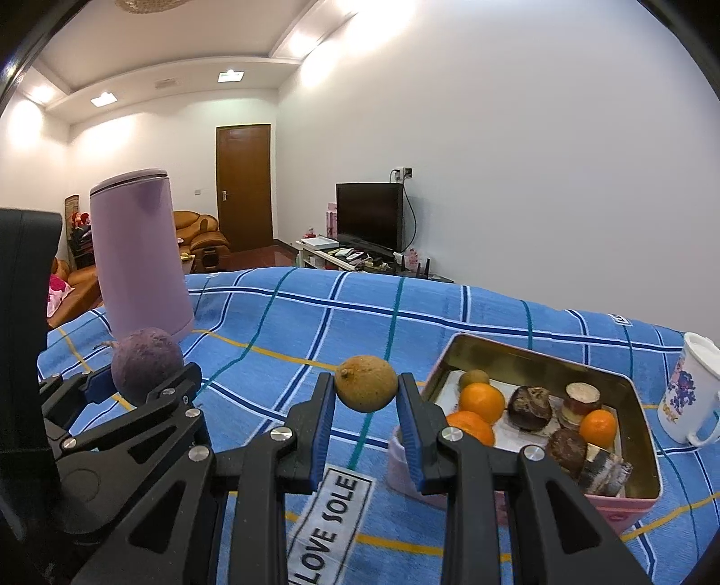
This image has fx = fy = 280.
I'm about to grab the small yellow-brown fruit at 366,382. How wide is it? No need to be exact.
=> 26 mm
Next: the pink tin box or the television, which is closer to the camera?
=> The pink tin box
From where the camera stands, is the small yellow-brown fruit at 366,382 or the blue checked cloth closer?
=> The small yellow-brown fruit
